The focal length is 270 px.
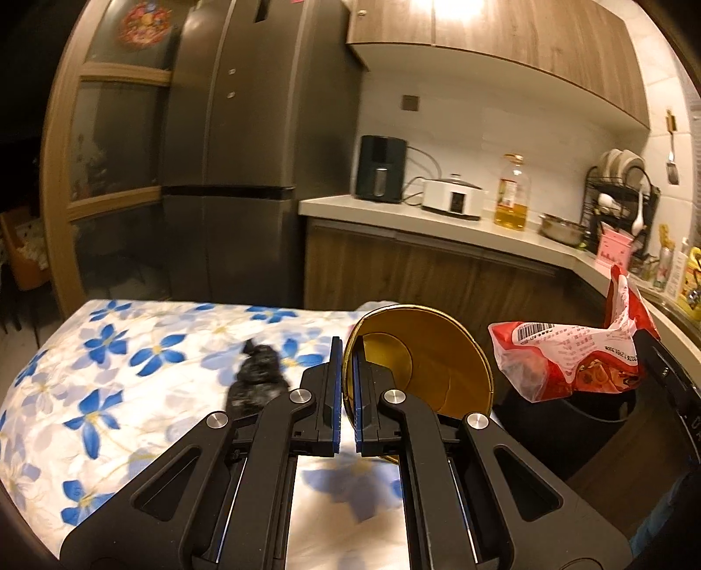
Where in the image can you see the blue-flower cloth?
[110, 351]

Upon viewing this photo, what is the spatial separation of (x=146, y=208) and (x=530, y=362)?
55.90 inches

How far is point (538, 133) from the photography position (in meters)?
0.96

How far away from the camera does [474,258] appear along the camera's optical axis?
2.586 ft

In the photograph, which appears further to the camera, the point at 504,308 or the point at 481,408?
the point at 504,308

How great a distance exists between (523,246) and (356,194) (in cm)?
73.7

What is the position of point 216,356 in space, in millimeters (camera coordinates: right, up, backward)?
(-185, -109, -333)

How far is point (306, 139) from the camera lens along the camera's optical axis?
82.4 centimetres

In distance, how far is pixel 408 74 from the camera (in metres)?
1.07

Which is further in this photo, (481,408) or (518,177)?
(518,177)

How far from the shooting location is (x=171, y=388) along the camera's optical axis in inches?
10.23

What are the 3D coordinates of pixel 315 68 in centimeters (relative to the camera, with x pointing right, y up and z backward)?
(-11.2, 73.5, -71.5)

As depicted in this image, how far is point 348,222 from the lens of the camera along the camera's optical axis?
88.4 centimetres

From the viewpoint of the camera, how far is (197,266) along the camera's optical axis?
3.313 feet

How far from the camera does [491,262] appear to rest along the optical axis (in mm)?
772

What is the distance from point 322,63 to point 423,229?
0.72 meters

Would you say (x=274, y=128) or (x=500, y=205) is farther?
(x=500, y=205)

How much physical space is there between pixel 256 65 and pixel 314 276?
80.9 cm
